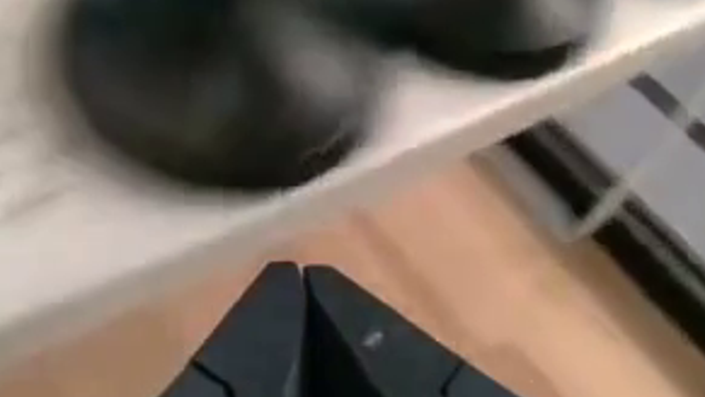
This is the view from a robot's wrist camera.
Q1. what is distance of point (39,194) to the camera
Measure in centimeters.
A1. 12.7 cm.

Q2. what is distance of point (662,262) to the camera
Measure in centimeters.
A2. 35.1 cm.

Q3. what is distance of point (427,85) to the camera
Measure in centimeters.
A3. 16.9 cm.

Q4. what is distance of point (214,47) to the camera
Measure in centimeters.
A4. 13.4 cm.

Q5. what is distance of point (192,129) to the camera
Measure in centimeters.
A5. 13.3 cm.

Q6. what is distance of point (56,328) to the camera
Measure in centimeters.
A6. 12.0 cm.

